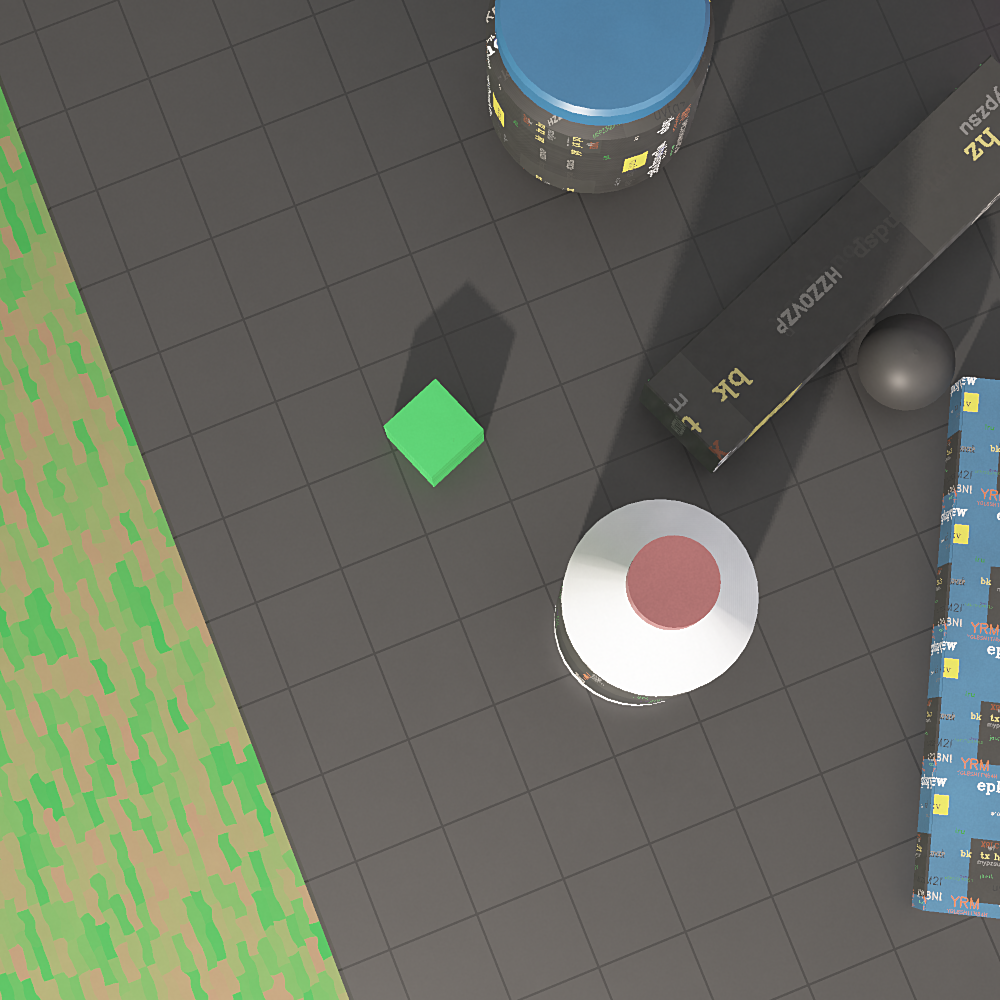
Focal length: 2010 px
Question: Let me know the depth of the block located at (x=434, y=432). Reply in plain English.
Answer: Maybe 81.6 centimeters.

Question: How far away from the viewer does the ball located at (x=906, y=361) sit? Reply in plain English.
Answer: It's about 80.9 centimeters away.

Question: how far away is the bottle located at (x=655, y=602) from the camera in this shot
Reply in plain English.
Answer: Roughly 64.8 centimeters from the viewpoint.

